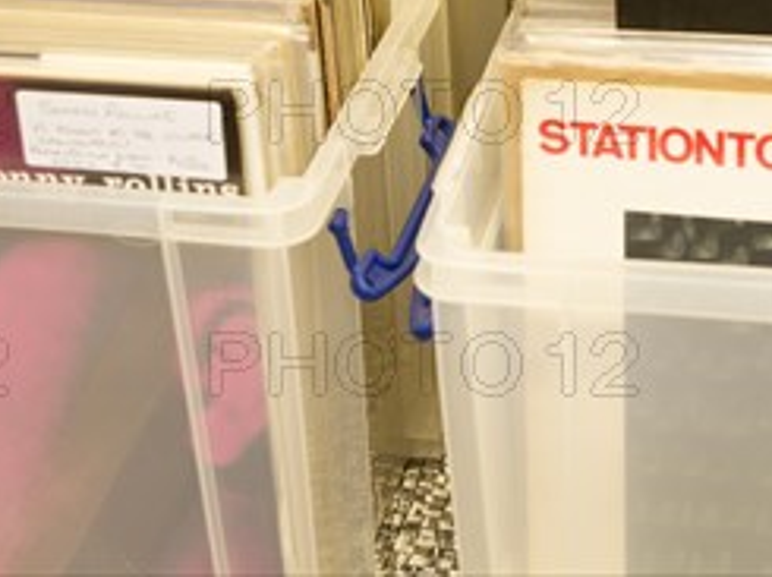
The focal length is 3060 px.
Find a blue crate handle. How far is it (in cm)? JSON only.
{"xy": [408, 241], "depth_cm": 141.7}
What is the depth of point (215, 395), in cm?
138.9
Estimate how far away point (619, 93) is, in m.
1.336
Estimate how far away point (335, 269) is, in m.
1.423
